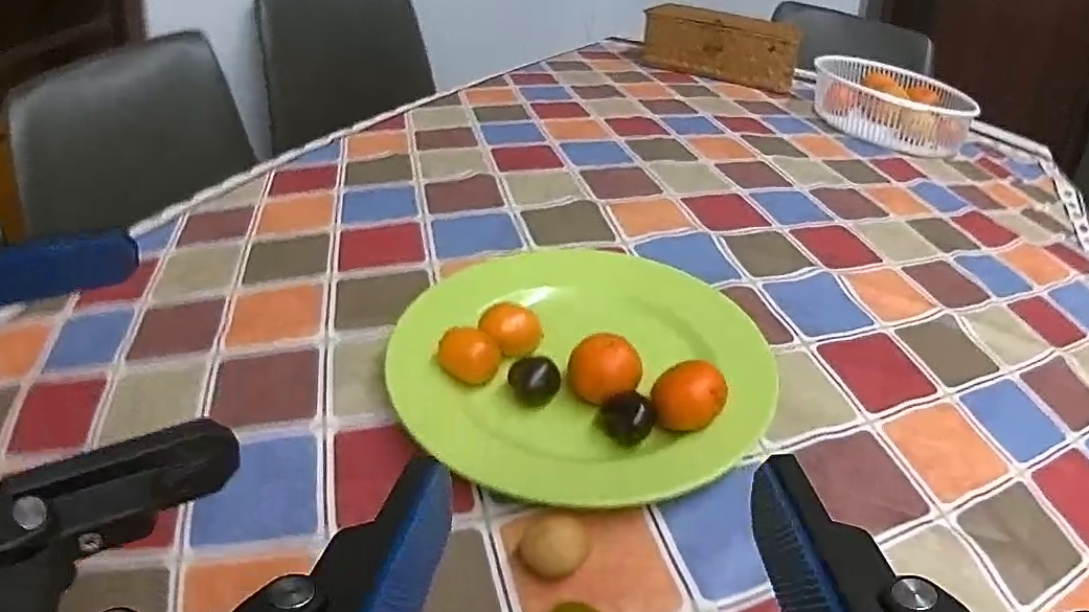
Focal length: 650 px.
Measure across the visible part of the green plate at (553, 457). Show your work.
Actual size ≈ 21.3 cm
Opposite edges: (385, 379), (776, 379)
Apparent size = 776 - 385 = 391 px
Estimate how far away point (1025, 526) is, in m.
0.286
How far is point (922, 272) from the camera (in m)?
0.515
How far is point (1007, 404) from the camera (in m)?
0.373
